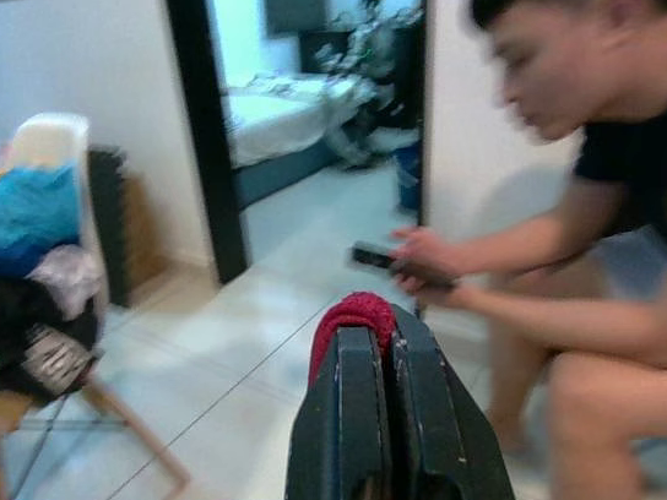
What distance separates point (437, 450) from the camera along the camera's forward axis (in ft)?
0.21

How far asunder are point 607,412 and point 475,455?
2.009ft

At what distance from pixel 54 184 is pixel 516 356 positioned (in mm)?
819

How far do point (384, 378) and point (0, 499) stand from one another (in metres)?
0.99

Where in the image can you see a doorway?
(304, 117)

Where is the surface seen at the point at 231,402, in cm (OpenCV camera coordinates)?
(-23.0, 34.2, 109.4)

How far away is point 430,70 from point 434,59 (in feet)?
0.08

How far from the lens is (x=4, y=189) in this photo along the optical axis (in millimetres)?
748

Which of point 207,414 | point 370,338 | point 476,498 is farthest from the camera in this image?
point 207,414

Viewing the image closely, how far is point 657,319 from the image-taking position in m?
0.56

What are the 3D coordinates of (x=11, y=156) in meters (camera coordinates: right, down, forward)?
(-0.589, -0.171, 0.891)

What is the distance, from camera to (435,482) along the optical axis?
2.46 inches

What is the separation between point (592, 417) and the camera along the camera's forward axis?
583 millimetres

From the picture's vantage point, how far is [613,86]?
1.684 ft

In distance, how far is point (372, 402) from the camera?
0.07m

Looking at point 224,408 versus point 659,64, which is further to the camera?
point 224,408

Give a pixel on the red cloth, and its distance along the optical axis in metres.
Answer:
[352,316], 0.095 metres

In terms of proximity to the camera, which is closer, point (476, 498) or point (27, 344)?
point (476, 498)

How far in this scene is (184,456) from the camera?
98.4 cm
